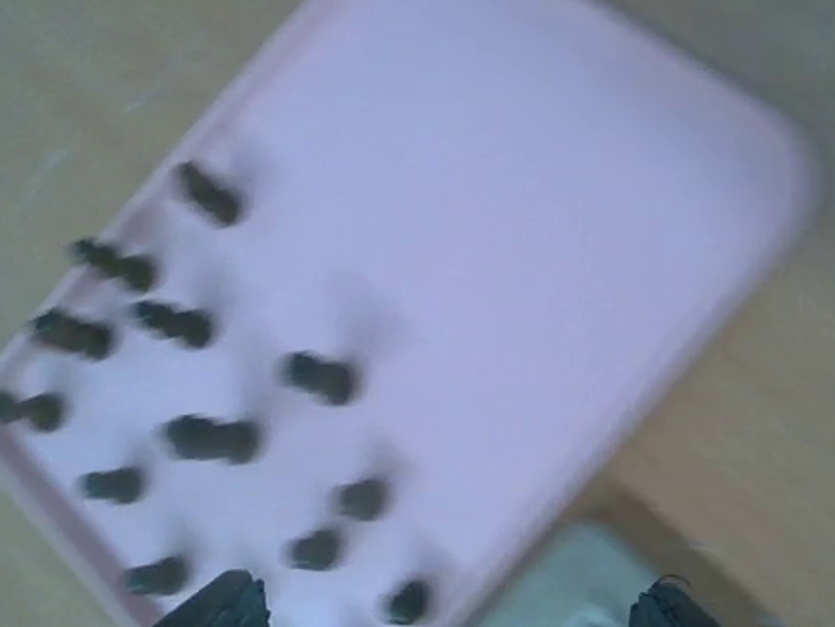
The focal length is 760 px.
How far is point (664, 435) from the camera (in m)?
0.276
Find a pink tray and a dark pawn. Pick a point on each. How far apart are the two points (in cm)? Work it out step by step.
Pink tray: at (515, 207), depth ≈ 30.2 cm
Dark pawn: at (6, 409), depth ≈ 29.9 cm
Offset across the image ≈ 21.8 cm
Depth offset = 30.2 − 29.9 = 0.3 cm
Distance = √(offset across the image² + depth offset²) = √(21.8² + 0.3²) = 21.8 cm
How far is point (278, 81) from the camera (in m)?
0.337
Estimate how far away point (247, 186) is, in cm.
33.0
